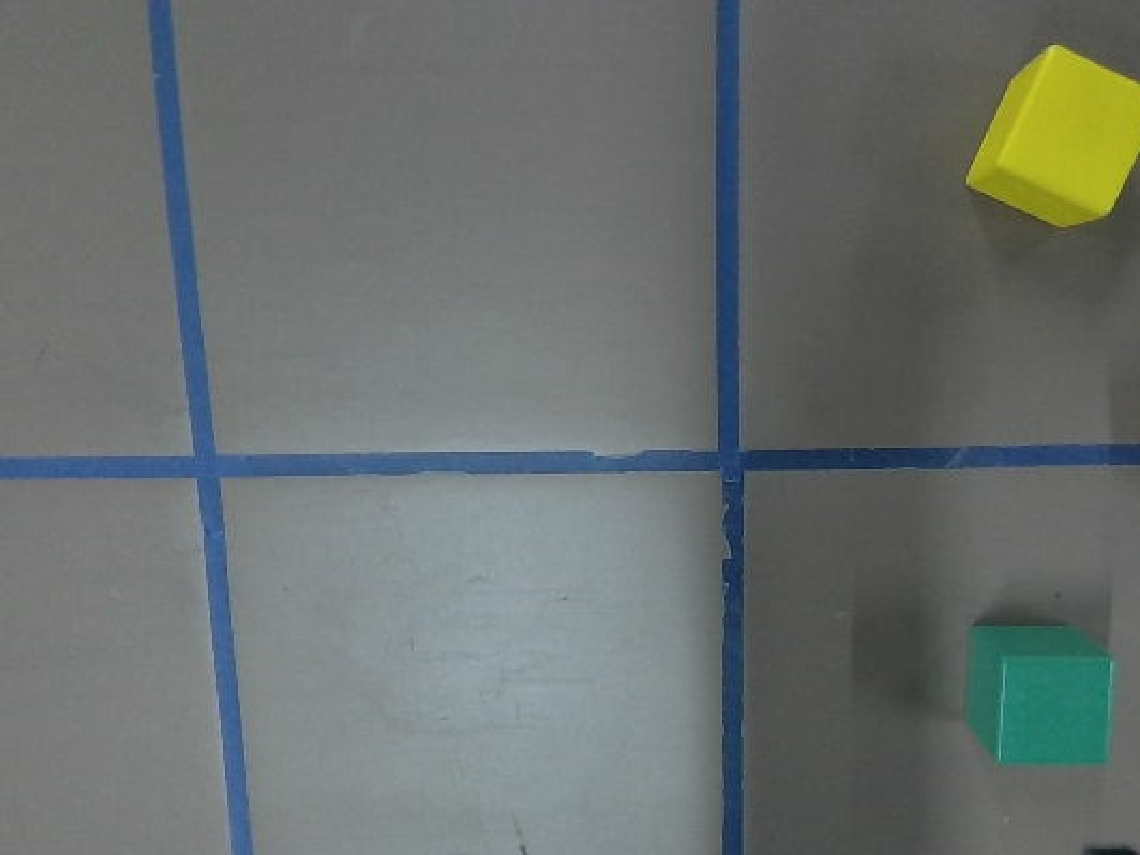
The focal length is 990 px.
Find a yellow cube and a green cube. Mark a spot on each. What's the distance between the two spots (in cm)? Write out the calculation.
Yellow cube: at (1063, 140), depth ≈ 38.1 cm
Green cube: at (1040, 684), depth ≈ 42.2 cm
Gap across the image ≈ 21.6 cm
Depth gap = 42.2 - 38.1 = 4.1 cm
Total distance = √(gap across the image² + depth gap²) = √(21.6² + 4.1²) = 22.0 cm
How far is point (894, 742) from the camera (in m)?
0.479
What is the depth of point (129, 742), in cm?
47.5
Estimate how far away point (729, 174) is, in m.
0.430
